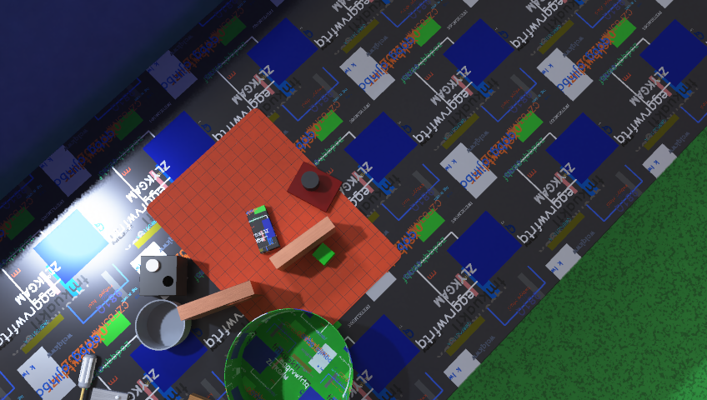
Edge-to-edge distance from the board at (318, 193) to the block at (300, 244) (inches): 0.7
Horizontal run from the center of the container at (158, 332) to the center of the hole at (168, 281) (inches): 3.0
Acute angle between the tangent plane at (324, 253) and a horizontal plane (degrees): 0
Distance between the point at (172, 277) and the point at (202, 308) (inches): 3.6
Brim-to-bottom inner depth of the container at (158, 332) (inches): 2.0
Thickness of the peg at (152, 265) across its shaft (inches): 0.9
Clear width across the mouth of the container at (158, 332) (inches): 3.3
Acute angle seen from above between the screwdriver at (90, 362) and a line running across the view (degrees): 81
